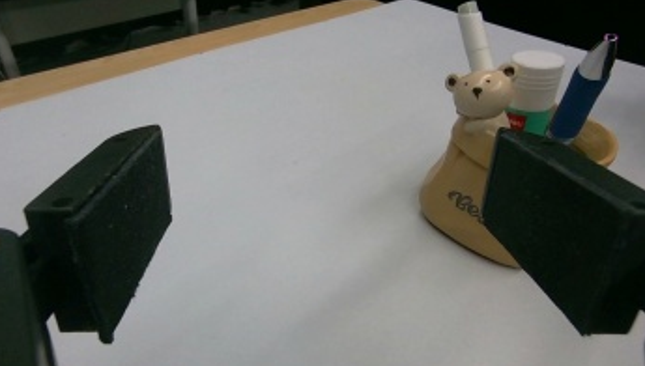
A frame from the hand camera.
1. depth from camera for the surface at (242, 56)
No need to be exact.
About 44 cm.
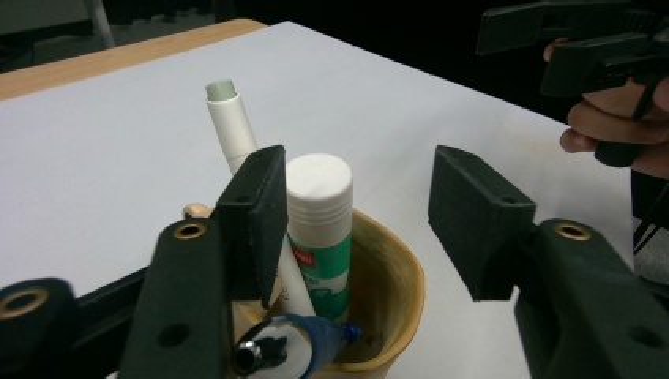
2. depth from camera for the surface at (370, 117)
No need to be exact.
About 36 cm.
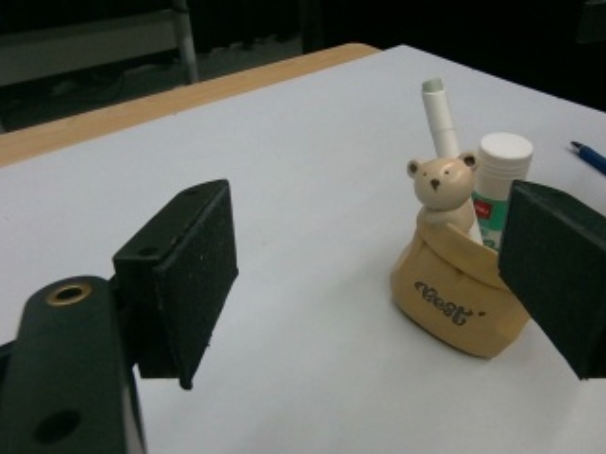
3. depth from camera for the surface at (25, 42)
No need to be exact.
About 146 cm.
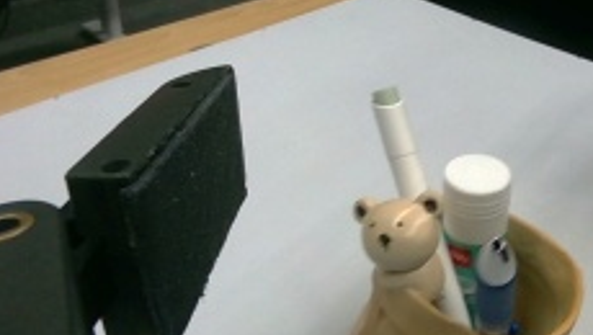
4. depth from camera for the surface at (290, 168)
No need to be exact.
About 38 cm.
